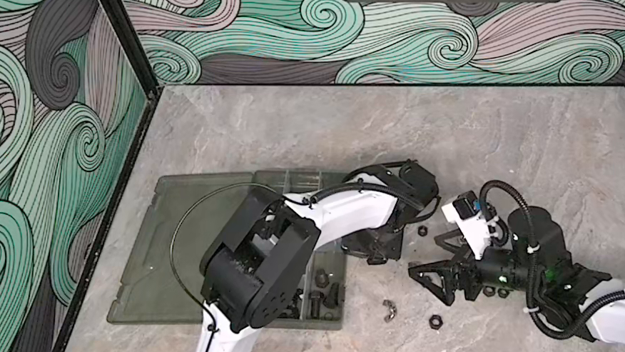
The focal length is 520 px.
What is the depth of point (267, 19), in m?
1.15
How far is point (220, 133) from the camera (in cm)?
115.0
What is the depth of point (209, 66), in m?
1.24
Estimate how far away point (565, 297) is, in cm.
64.8
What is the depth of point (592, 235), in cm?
98.7
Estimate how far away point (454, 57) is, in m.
1.23
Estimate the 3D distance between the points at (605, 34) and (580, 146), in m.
0.27
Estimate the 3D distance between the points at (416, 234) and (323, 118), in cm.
35.4
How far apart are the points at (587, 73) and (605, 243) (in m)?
0.46
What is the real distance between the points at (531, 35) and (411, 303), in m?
0.65
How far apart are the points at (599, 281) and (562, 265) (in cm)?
5.3
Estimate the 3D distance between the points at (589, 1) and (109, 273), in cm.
109.1
